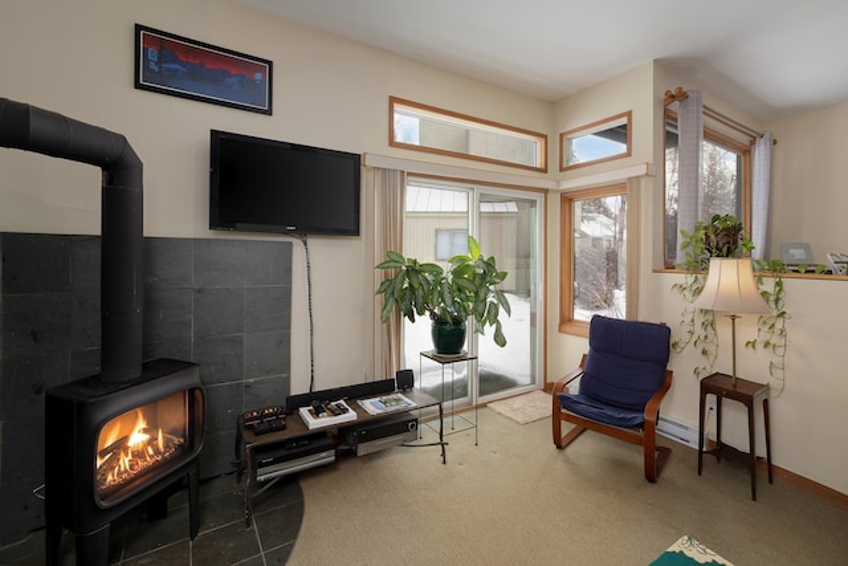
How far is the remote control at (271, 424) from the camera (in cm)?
231.2
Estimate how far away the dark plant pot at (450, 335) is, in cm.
309.4
